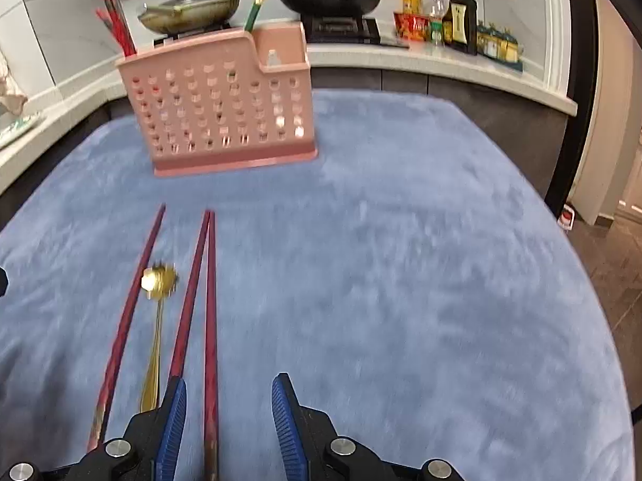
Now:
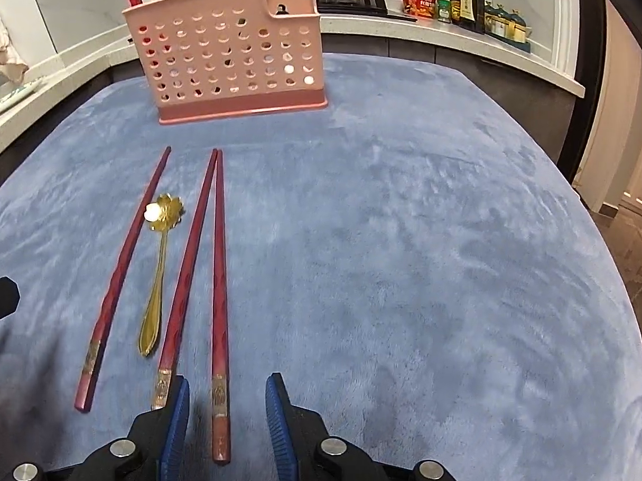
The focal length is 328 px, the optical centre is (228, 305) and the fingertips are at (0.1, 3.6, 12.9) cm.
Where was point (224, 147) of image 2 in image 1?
[217, 206]
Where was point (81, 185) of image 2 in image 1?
[80, 240]
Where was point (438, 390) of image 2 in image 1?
[404, 455]
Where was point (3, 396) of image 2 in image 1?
[17, 448]
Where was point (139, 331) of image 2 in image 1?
[139, 399]
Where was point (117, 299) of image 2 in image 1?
[119, 366]
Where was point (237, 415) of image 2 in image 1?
[225, 478]
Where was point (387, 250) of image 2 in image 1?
[366, 321]
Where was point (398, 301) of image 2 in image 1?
[373, 373]
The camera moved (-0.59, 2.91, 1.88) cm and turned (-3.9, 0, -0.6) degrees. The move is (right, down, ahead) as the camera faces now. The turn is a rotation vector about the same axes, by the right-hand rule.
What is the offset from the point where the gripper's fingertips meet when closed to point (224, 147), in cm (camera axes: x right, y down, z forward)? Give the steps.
In image 1: (217, 206)
Lens distortion: too large to triangulate
Depth ≈ 26.5 cm
Right of the camera ≈ -0.3 cm
Down from the camera ≈ -14.0 cm
Offset = (right, down, depth) − fingertips = (-0.3, -14.0, 26.5) − (0.1, 3.6, 12.9) = (-0.4, -17.6, 13.6) cm
Between the fingers? no
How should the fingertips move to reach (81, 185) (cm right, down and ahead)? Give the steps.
In image 1: (80, 240)
Lens distortion: too large to triangulate
Depth ≈ 28.2 cm
Right of the camera ≈ -14.4 cm
Down from the camera ≈ -11.7 cm
Offset = (right, down, depth) − fingertips = (-14.4, -11.7, 28.2) − (0.1, 3.6, 12.9) = (-14.5, -15.3, 15.3) cm
Between the fingers? no
